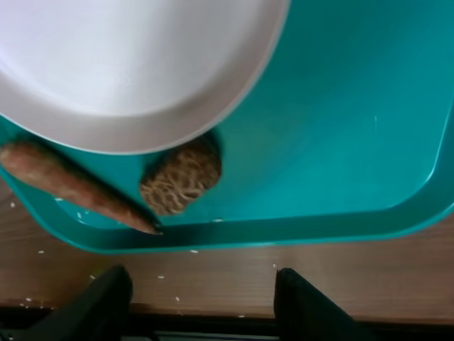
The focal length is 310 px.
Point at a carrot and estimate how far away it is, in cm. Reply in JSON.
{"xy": [30, 162], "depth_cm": 19.8}
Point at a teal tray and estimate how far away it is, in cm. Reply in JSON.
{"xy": [357, 135], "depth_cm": 18.2}
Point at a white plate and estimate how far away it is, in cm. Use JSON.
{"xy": [117, 75], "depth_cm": 17.2}
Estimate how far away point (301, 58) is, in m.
0.16
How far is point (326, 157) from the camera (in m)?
0.19
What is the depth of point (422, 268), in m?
0.25
